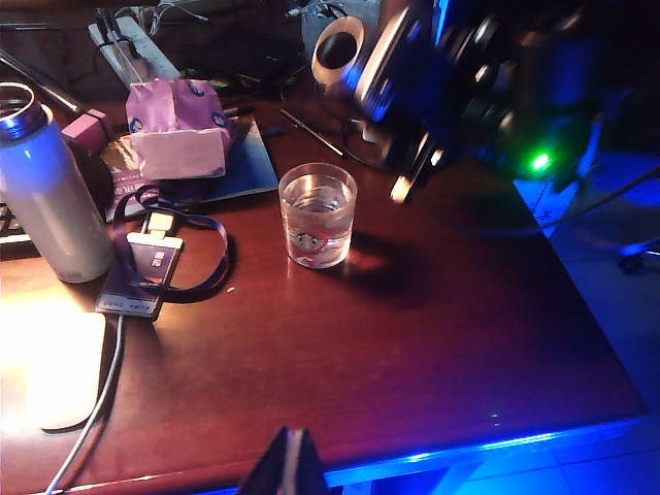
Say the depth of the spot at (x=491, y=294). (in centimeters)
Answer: 50.7
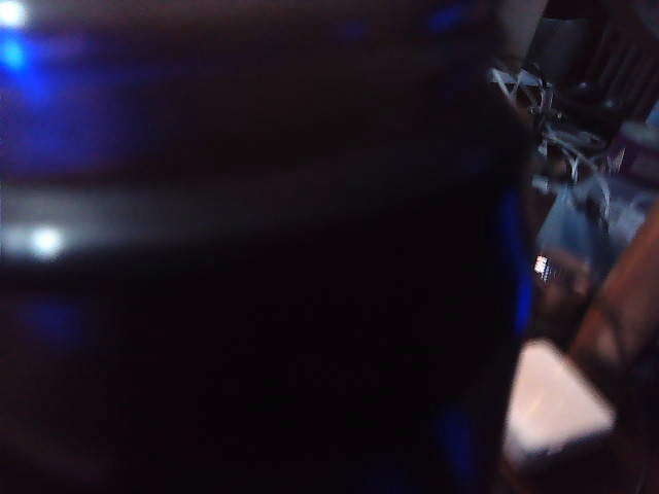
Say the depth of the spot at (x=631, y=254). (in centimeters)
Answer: 33.9
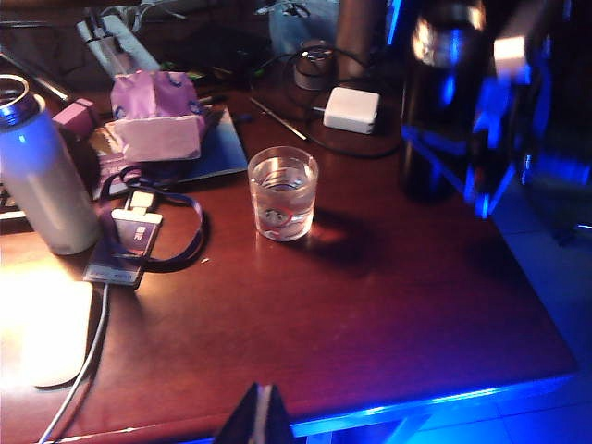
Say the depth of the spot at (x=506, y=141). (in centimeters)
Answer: 32.4
